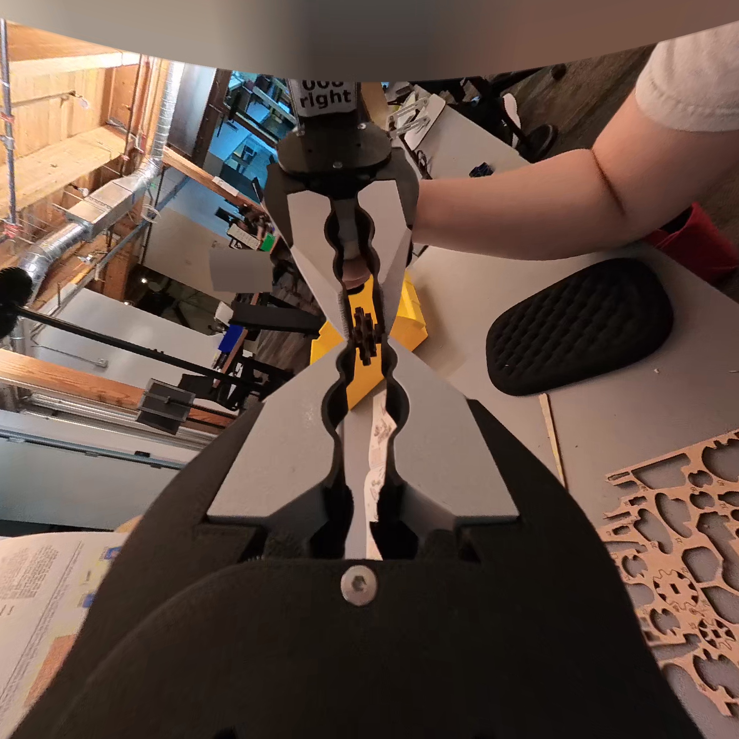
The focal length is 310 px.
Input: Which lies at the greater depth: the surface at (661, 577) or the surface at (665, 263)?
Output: surface at (665, 263)
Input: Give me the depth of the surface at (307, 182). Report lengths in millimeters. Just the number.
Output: 192
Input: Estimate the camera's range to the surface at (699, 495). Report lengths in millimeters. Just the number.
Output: 227
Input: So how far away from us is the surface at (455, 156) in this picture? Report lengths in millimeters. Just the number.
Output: 825
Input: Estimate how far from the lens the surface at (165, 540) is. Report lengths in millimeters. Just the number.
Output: 60
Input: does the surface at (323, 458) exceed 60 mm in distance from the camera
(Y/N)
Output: Y
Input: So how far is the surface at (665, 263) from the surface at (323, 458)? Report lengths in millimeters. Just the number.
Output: 394
